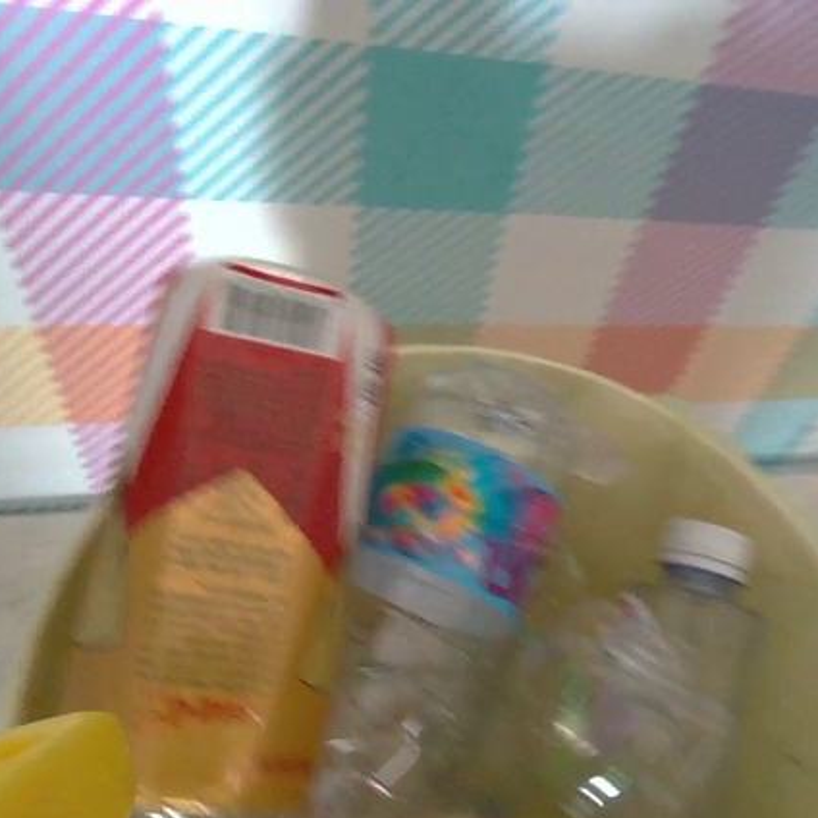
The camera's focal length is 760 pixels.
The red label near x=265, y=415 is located 129 mm from the end effector's fingertips.
